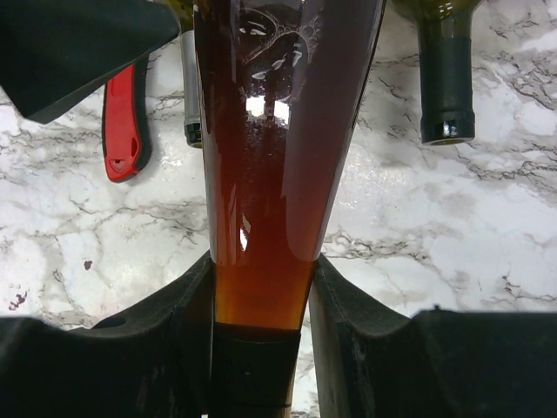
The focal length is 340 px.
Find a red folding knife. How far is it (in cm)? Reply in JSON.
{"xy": [126, 143], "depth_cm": 29.0}
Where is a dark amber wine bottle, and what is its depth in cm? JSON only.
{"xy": [444, 21], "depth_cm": 19.7}
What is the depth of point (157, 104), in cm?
30.8
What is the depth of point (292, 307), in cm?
12.8
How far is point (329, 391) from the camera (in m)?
0.079
